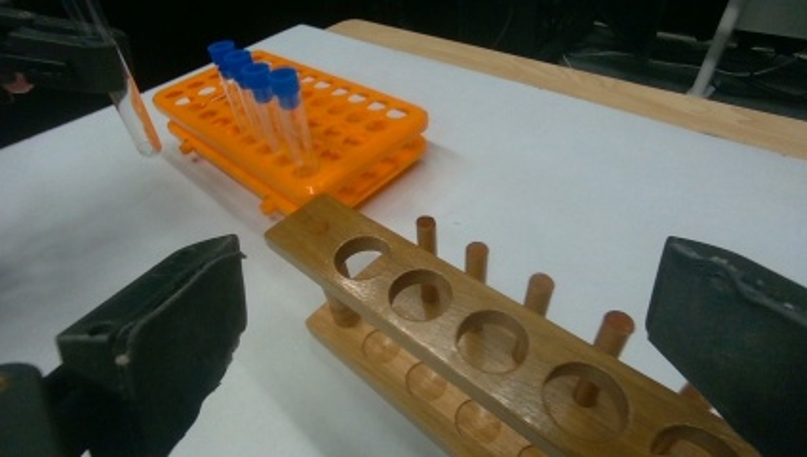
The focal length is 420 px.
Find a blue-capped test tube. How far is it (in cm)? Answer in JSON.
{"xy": [292, 117], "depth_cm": 24.0}
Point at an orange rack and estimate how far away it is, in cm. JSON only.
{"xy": [368, 126], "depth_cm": 31.0}
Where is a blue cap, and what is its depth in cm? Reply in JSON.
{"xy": [284, 75], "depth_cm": 22.4}
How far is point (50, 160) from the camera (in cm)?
41.2
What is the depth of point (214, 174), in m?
0.367
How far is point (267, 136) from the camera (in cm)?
27.4
